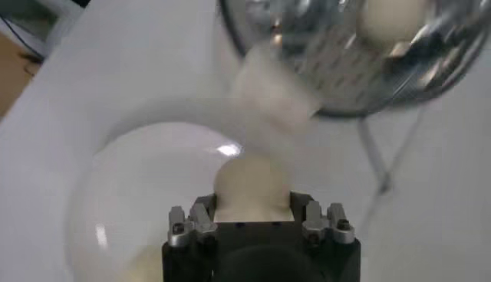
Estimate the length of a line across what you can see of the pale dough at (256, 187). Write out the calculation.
Actual span ≈ 6.8 cm
Endpoints: (215, 187), (289, 187)
Apparent span = 289 − 215 = 74 px
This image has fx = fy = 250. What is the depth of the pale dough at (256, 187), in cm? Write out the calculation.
Distance from the camera = focal length × actual span / apparent span = 250 × 6.8 / 74 = 23.0 cm
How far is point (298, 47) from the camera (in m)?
0.29
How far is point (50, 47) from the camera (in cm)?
82.1
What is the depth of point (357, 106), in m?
0.30
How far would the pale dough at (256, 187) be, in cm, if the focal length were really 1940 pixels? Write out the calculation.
Distance from the camera = focal length × actual span / apparent span = 1940 × 6.8 / 74 = 178.3 cm
